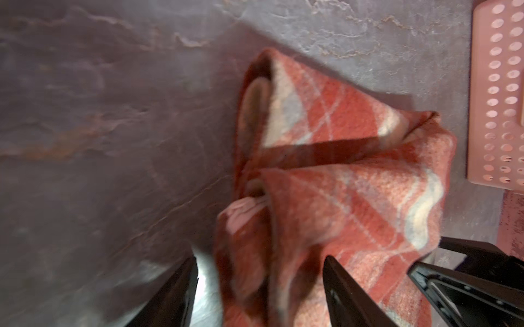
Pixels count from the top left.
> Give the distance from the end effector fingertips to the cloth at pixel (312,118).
Around 75 millimetres.
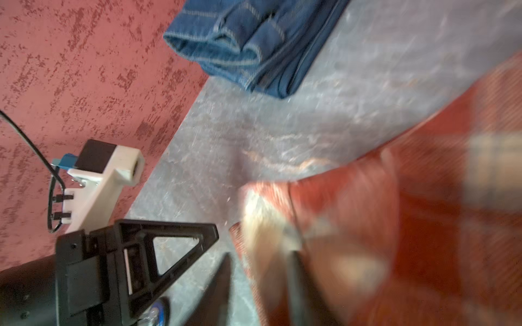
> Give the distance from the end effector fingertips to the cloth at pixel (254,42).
Around 194 millimetres.
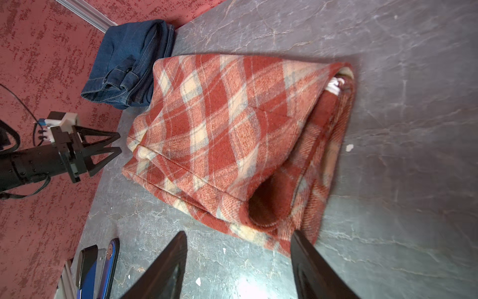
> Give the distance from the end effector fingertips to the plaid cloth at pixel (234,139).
Around 143 millimetres.
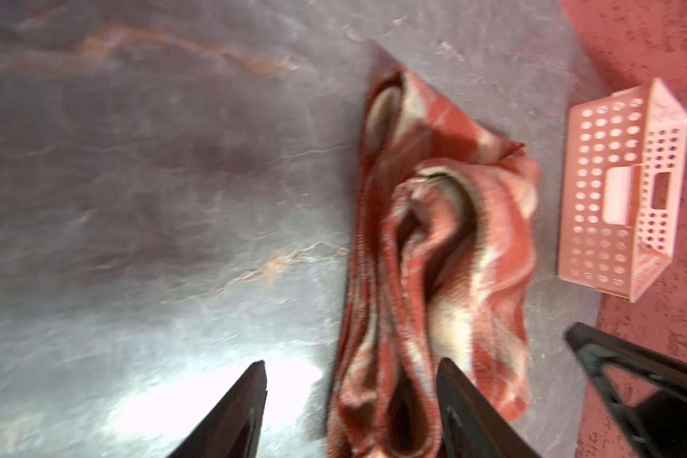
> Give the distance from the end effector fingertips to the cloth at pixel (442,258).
Around 89 millimetres.
